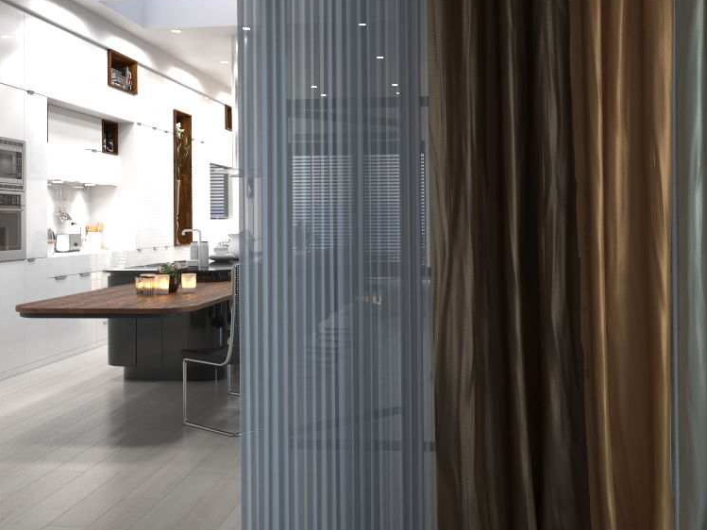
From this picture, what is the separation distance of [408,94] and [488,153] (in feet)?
0.90

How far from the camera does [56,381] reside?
6.78 meters

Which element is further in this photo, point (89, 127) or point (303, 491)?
point (89, 127)

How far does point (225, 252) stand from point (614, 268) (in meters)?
6.16

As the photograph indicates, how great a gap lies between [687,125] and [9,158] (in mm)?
6210

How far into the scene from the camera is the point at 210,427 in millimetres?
5203

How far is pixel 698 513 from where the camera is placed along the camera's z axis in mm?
2141

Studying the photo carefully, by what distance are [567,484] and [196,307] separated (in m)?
2.96

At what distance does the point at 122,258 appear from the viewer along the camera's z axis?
9171mm

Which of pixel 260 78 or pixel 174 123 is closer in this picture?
pixel 260 78

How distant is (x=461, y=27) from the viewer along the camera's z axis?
2084mm

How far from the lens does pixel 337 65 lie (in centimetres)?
224

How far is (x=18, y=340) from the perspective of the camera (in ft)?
23.3

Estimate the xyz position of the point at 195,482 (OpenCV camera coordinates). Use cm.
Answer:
(-76, 104, 413)

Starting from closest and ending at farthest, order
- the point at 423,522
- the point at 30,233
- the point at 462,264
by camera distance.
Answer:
the point at 462,264 → the point at 423,522 → the point at 30,233

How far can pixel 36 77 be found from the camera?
7.30 m

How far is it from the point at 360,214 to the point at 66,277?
628 cm

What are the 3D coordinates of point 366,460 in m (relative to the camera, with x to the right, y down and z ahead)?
(0.04, 0.53, 2.31)

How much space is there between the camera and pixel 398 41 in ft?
7.27

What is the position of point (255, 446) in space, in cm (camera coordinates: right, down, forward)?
(-27, 49, 233)

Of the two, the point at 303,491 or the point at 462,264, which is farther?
the point at 303,491

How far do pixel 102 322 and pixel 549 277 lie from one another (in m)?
7.28

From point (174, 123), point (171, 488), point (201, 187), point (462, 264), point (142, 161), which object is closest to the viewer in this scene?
point (462, 264)
